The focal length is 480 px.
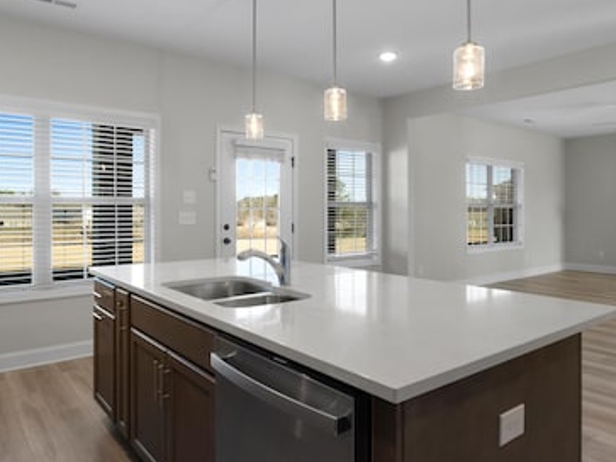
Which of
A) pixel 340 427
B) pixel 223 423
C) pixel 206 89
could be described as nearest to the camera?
pixel 340 427

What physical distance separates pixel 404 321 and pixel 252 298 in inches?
32.5

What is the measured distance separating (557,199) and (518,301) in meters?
8.77

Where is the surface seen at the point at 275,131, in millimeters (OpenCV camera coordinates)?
(-367, -1102, 5268)

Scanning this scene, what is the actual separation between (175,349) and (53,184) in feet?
8.94

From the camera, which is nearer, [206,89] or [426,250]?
[206,89]

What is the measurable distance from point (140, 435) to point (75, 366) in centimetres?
193

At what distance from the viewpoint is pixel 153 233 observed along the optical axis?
4434 millimetres

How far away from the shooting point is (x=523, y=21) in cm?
388

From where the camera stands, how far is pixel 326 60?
15.9ft

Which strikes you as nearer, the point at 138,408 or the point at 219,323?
the point at 219,323

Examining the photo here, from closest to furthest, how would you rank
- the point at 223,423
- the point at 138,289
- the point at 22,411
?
the point at 223,423 → the point at 138,289 → the point at 22,411

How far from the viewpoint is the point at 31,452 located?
8.04ft

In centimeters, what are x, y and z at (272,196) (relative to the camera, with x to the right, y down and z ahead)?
(-41, -39, 533)

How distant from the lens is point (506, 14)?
374cm

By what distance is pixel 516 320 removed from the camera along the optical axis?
1.57 metres

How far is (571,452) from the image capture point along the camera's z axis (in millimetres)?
1605

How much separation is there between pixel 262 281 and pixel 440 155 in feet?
17.0

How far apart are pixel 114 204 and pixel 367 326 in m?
3.38

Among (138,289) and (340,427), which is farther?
(138,289)

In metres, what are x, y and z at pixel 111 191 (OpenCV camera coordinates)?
(-1.77, -0.36, 4.22)

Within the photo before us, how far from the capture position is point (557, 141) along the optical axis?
9537mm

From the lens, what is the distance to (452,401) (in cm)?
117
